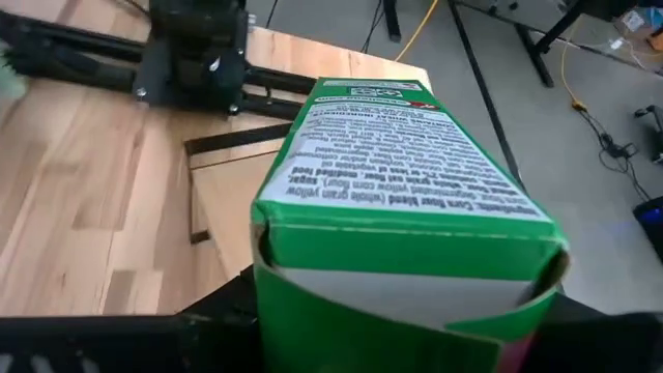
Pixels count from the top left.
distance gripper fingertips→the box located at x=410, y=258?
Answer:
64 mm.
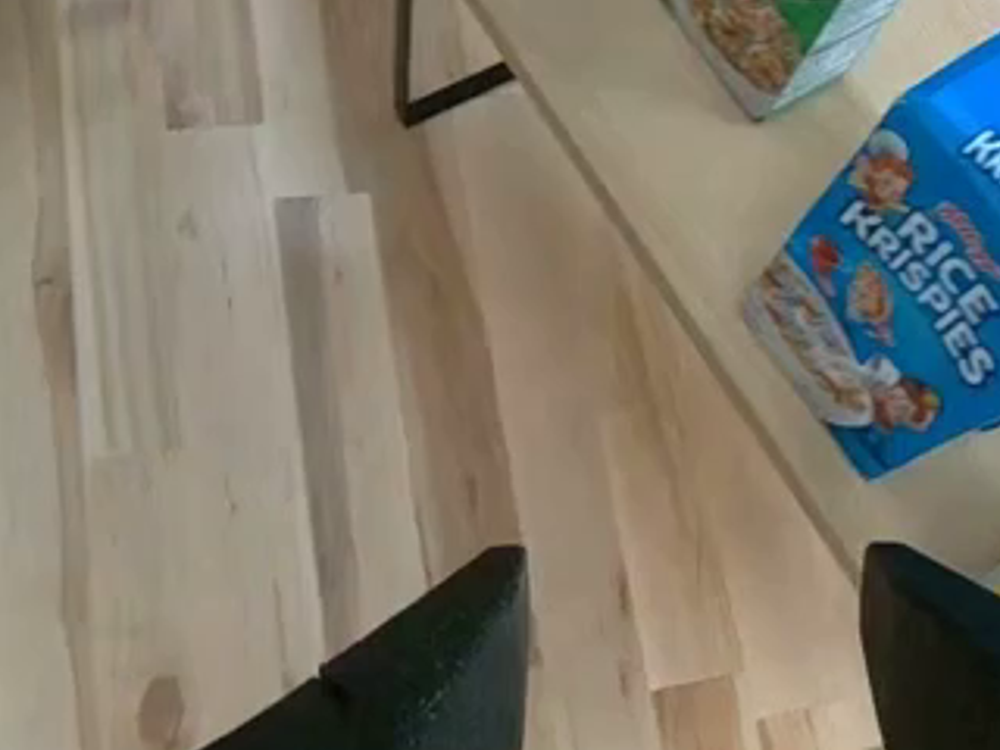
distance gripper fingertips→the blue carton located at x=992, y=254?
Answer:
151 mm.
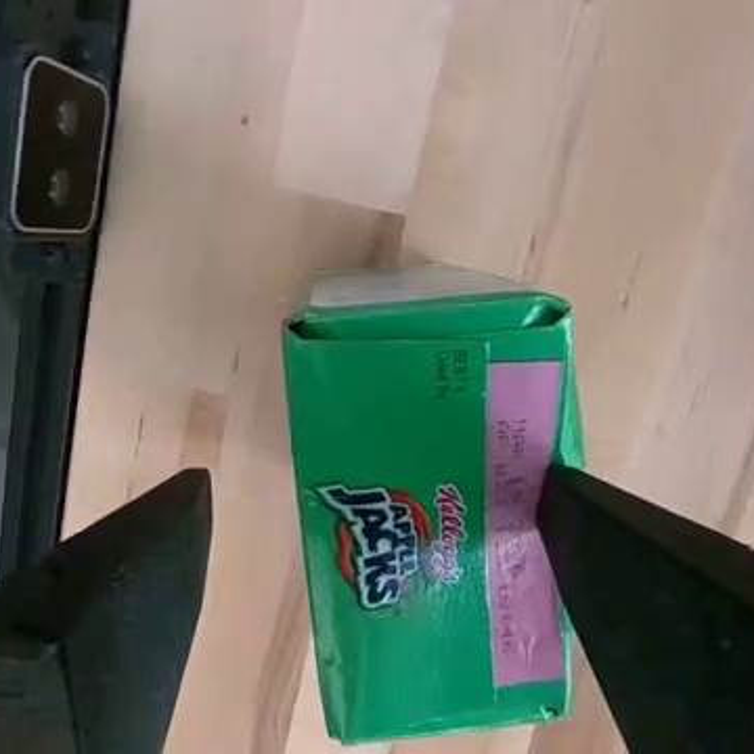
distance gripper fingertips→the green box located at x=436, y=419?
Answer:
15 mm.
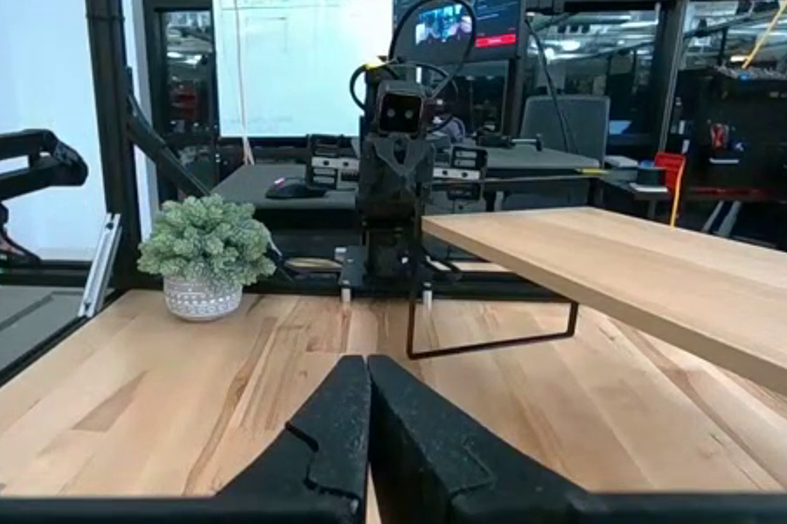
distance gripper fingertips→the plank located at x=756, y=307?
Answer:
293 mm.
